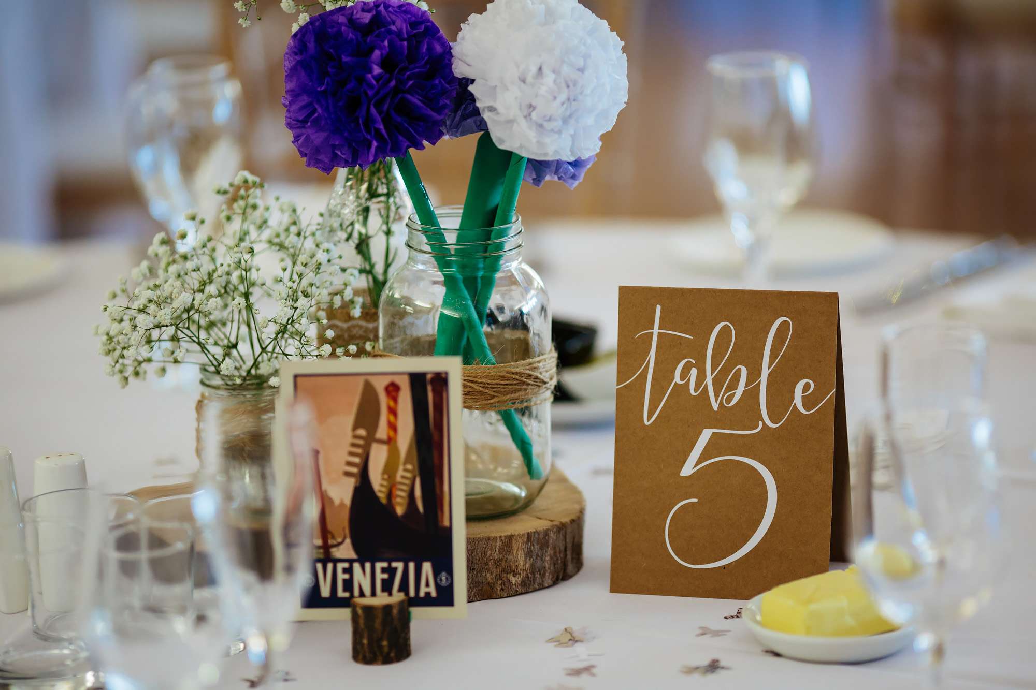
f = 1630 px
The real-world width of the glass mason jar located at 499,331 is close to 9.2 centimeters.
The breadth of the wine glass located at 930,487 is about 6.4 centimeters.
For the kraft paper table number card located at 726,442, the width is 12.7 centimeters.
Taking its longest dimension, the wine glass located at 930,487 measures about 16.3 centimeters.
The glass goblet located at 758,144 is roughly 8.3 centimeters across.
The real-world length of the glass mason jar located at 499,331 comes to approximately 17.4 centimeters.
